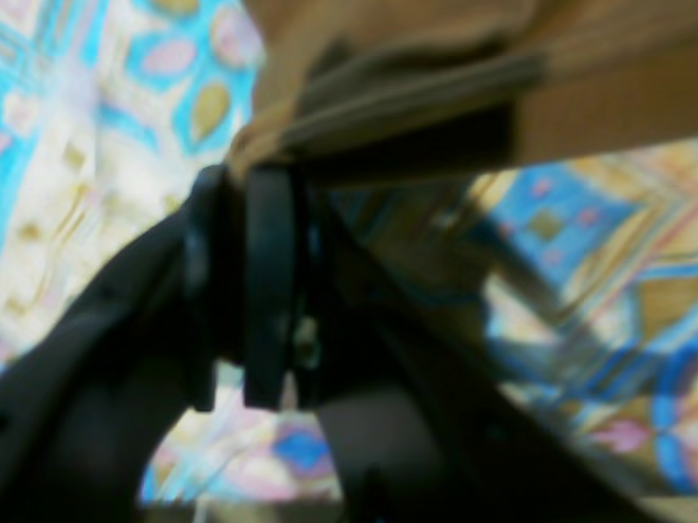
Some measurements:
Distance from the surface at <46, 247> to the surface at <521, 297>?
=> 14.5 centimetres
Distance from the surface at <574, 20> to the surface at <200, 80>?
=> 8.9 centimetres
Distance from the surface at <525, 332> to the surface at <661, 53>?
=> 7.6 centimetres
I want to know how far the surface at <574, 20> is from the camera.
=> 12.3 centimetres
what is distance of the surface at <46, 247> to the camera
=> 17.4 centimetres
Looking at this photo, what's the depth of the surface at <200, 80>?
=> 14.9 centimetres
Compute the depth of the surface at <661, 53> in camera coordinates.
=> 12.2 centimetres
